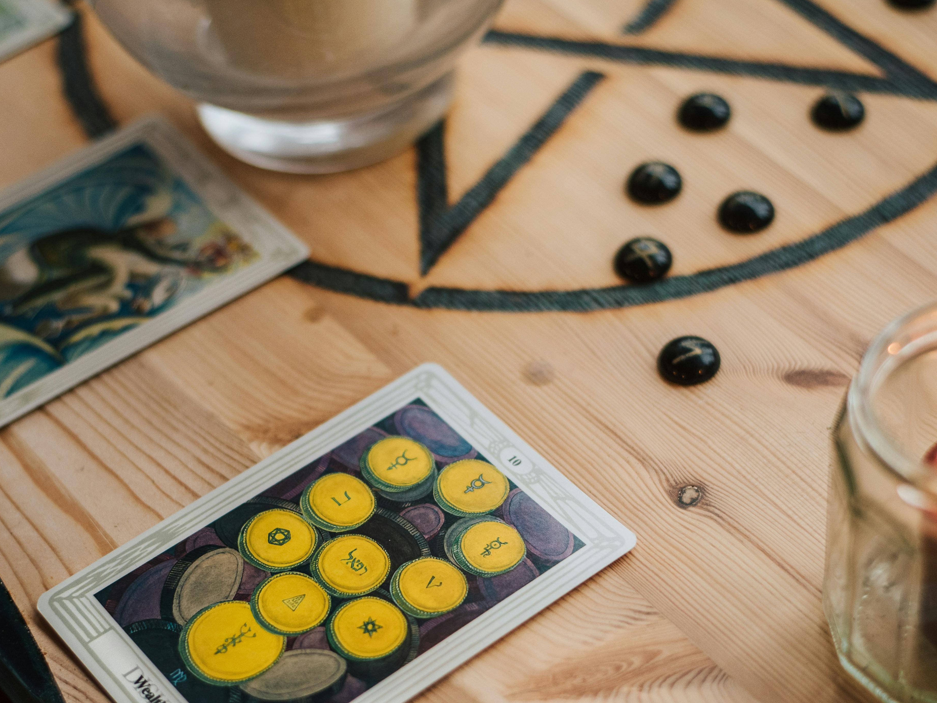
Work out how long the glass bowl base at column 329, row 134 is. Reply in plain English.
Around 64 mm long.
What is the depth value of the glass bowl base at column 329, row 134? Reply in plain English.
467 mm or so.
